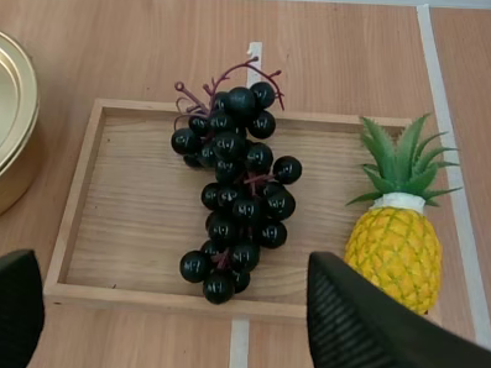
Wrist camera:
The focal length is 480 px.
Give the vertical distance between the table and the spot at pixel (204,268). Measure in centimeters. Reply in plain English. The spot at pixel (204,268) is 3.9 cm above the table.
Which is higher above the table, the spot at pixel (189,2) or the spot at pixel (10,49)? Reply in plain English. Of the spot at pixel (189,2) and the spot at pixel (10,49), the spot at pixel (10,49) is higher.
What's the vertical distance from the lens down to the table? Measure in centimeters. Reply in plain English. The lens's height over the table is 34.8 cm.
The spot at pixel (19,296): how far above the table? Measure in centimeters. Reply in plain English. The spot at pixel (19,296) is 24.1 cm above the table.
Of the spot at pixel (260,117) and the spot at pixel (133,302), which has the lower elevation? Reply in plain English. The one that's lower is the spot at pixel (133,302).
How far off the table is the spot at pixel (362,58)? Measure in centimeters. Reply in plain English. Relative to the table, the height of the spot at pixel (362,58) is 0.0 cm.
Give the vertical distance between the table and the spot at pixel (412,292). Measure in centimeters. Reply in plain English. Relative to the table, the height of the spot at pixel (412,292) is 5.9 cm.
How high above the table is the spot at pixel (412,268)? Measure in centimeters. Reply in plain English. Measured up from the table, the spot at pixel (412,268) is at 6.4 cm.
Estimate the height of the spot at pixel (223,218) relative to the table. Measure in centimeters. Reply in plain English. Relative to the table, the height of the spot at pixel (223,218) is 4.6 cm.
